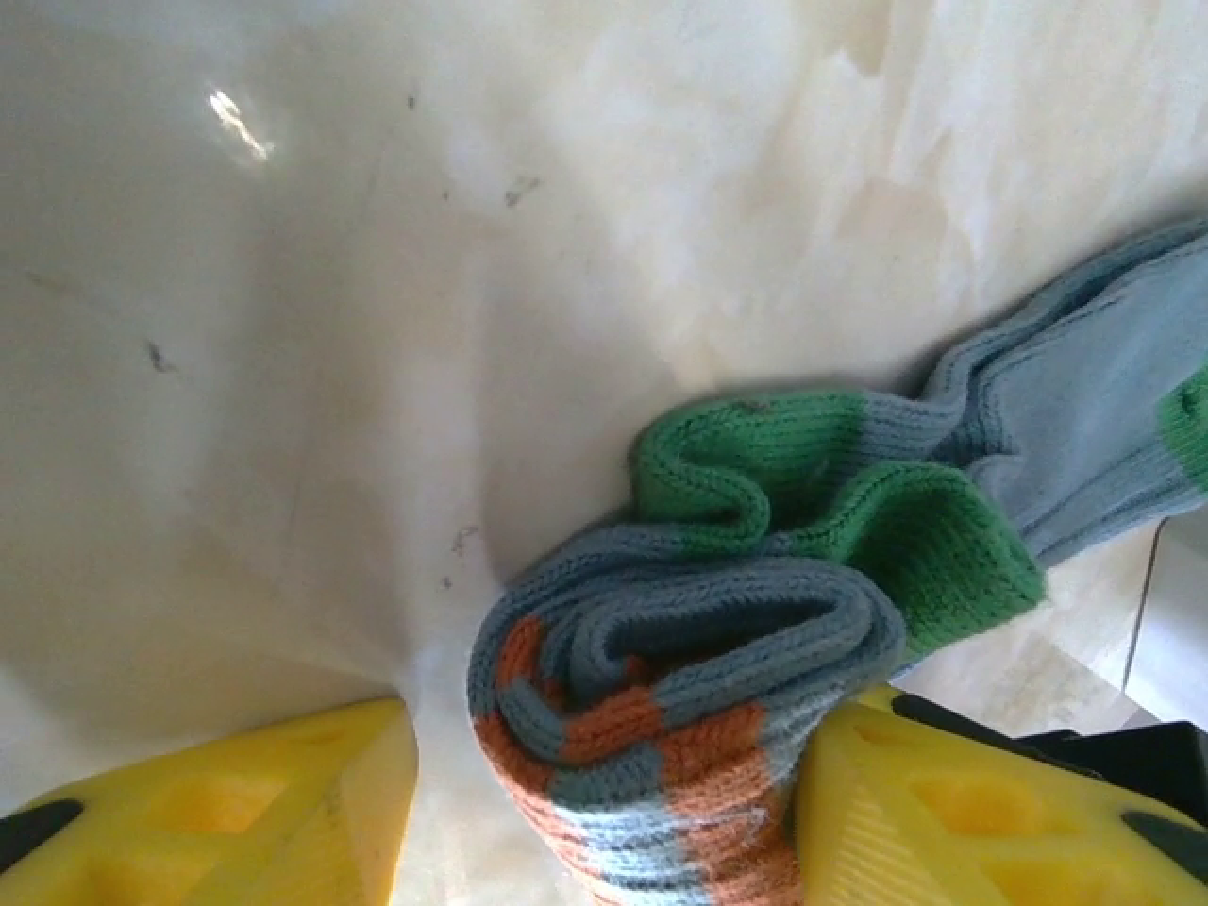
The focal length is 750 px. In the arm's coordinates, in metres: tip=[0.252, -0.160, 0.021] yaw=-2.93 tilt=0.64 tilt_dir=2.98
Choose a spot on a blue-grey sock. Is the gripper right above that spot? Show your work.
Blue-grey sock: pixel (755, 625)
Going straight down, the gripper lands at: (546, 663)
Offset right in the image: about 0.015 m
Offset up in the image: about 0.018 m
Image right, in the arm's axes = (cos(yaw), sin(yaw)) = (cos(-2.93), sin(-2.93)) = (-0.978, -0.210)
Image up, in the arm's axes = (-sin(yaw), cos(yaw)) = (0.210, -0.978)
Move = offset right * image right + offset up * image up = 0.015 * (-0.978, -0.210) + 0.018 * (0.210, -0.978) = (-0.011, -0.021) m
Target = tip + move = (0.252, -0.160) + (-0.011, -0.021) = (0.241, -0.181) m
Distance to move = sqrt((-0.011)^2 + (-0.021)^2) = 0.024 m
Lined up (within 0.02 m)? 0.024 >= 0.02, so no
